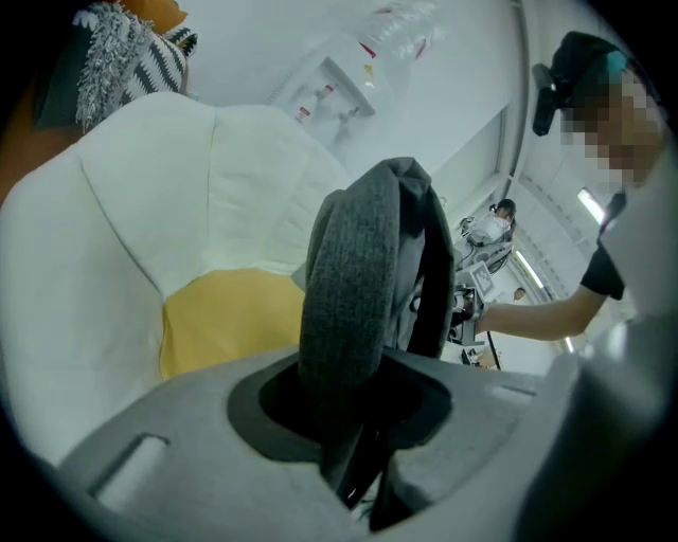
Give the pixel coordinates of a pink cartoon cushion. not in the image
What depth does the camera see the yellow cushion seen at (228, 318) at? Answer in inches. about 10 in
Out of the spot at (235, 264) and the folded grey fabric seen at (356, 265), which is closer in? the folded grey fabric seen at (356, 265)
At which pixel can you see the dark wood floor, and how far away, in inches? can't see any dark wood floor
